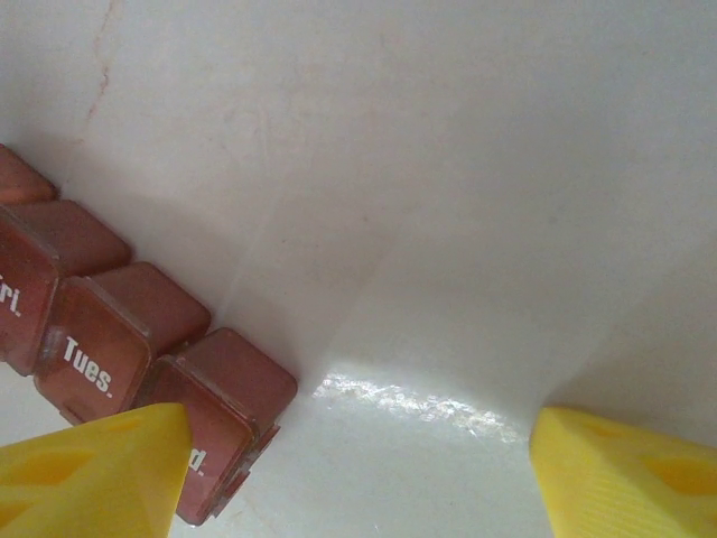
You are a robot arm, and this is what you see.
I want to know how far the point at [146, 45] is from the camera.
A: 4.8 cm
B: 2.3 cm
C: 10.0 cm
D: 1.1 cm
C: 10.0 cm
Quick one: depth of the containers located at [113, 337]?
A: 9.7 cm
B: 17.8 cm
A: 9.7 cm
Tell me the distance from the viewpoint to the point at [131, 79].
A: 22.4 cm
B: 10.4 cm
B: 10.4 cm
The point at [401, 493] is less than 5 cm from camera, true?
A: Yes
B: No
B: No
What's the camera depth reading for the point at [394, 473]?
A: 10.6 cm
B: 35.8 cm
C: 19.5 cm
A: 10.6 cm
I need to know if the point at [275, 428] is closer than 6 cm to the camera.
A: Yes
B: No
B: No
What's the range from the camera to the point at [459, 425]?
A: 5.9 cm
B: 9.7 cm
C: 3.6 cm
B: 9.7 cm
